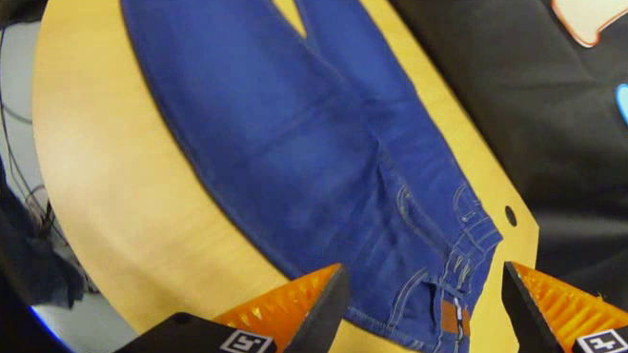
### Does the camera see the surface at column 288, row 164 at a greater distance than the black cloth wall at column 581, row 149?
no

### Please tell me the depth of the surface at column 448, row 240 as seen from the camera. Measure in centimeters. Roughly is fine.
37

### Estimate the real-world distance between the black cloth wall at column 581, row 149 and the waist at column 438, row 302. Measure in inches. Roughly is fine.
22

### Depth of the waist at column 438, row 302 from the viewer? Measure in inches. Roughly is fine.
12

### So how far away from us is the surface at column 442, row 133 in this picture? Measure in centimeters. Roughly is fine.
52

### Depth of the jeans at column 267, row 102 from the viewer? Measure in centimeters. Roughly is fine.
29

